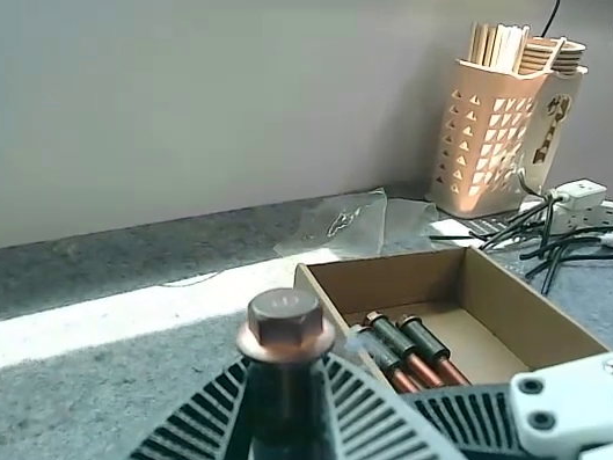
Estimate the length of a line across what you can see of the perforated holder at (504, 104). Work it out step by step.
True span ~ 16.2 cm
Opposite edges: (470, 217), (499, 72)
Apparent span = sqrt((499 - 470)**2 + (217 - 72)**2) = 148 px
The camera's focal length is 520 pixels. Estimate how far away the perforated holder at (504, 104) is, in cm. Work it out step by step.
Depth = focal length * true span / apparent span = 520 * 16.2 / 148 = 56.9 cm
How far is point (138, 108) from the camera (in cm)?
46.6
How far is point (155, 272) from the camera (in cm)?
44.0
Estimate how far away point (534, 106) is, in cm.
59.5
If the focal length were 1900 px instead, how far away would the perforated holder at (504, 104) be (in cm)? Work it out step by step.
Depth = focal length * true span / apparent span = 1900 * 16.2 / 148 = 208.0 cm
